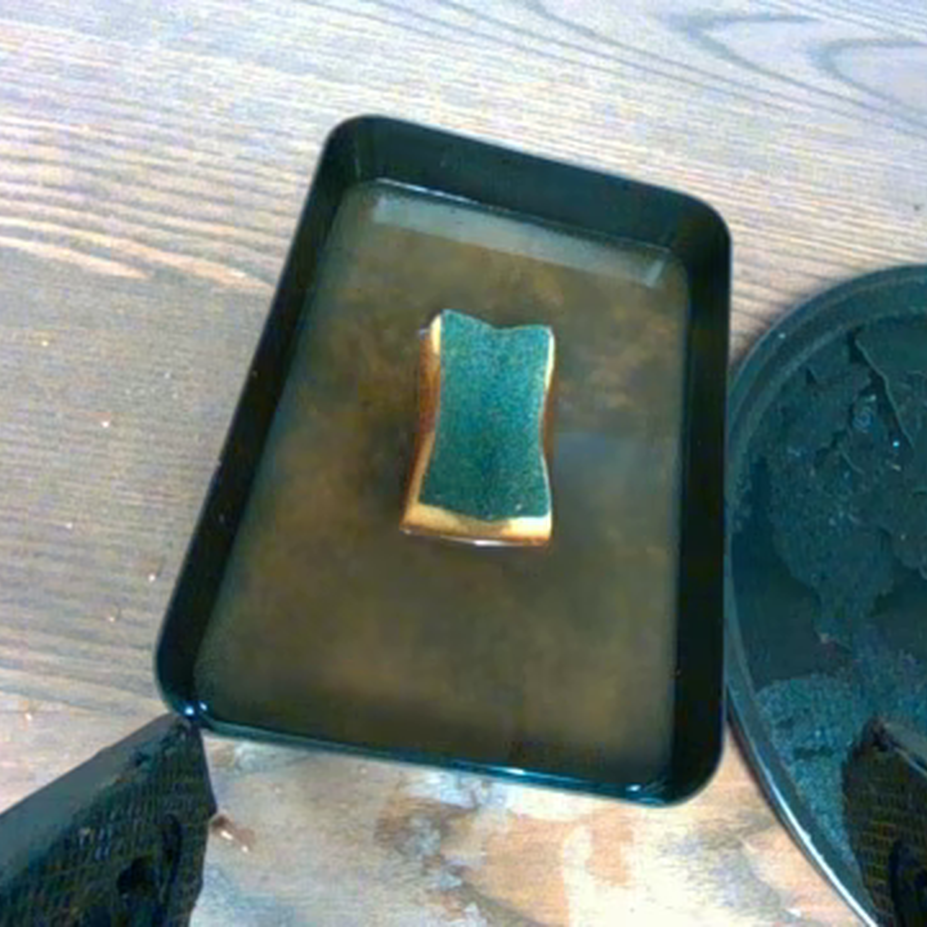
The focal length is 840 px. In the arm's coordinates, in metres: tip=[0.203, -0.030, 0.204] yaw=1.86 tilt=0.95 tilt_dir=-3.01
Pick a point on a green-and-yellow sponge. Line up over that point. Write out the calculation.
Green-and-yellow sponge: pixel (490, 428)
Going straight down, the gripper lands at: (385, 848)
Error right in the picture ≈ 0.025 m
Error up in the picture ≈ 0.148 m
Picture right, in the arm's axes = (cos(yaw), sin(yaw)) = (cos(1.86), sin(1.86)) = (-0.285, 0.958)
Picture up, in the arm's axes = (-sin(yaw), cos(yaw)) = (-0.958, -0.285)
Move = error right × picture right + error up × picture up = 0.025 × (-0.285, 0.958) + 0.148 × (-0.958, -0.285) = (-0.149, -0.018) m
New position = tip + move = (0.203, -0.030) + (-0.149, -0.018) = (0.054, -0.048) m
Distance to move = √((-0.149)² + (-0.018)²) = 0.150 m
Lined up already (within 0.02 m)? 0.150 ≥ 0.02, so no
